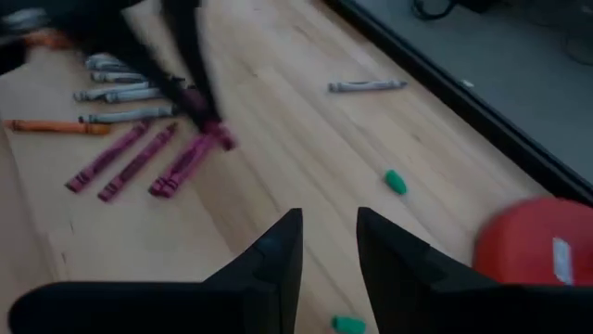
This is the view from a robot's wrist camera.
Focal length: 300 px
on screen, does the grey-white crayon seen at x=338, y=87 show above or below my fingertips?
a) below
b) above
b
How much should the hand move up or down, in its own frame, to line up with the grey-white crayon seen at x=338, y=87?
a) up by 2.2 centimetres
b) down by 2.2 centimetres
a
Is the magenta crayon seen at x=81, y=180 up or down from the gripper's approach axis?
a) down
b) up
a
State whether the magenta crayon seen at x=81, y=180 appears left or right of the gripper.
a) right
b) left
b
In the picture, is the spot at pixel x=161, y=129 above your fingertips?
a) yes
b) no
a
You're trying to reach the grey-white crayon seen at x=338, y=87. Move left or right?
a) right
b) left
a
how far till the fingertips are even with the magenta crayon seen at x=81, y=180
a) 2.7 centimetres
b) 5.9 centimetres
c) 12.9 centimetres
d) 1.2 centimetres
c
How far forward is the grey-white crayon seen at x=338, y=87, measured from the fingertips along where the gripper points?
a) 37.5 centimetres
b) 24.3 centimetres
b
